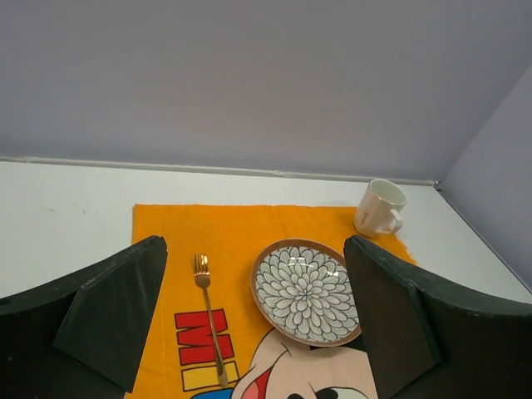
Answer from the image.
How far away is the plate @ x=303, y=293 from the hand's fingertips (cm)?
about 43.2 cm
